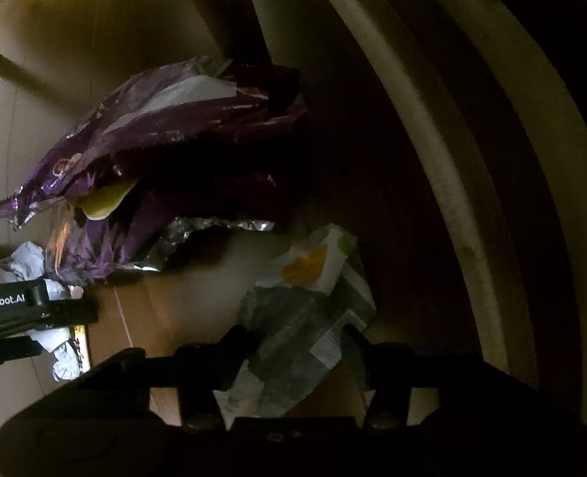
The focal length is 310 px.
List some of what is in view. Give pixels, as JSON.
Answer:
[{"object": "wrapper", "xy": [302, 309]}]

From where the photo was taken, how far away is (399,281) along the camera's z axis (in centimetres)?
16.3

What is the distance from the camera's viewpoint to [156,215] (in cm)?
14.3

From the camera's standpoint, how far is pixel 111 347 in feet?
0.606

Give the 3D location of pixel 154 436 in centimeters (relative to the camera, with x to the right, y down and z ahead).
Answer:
(-2.7, 3.7, 4.5)

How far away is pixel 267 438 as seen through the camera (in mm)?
49

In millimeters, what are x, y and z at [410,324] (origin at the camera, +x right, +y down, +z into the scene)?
(67, 49, 162)

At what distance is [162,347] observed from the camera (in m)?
0.181

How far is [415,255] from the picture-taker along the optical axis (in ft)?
0.533

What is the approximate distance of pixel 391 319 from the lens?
0.534 ft

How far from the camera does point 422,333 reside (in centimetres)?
16.2
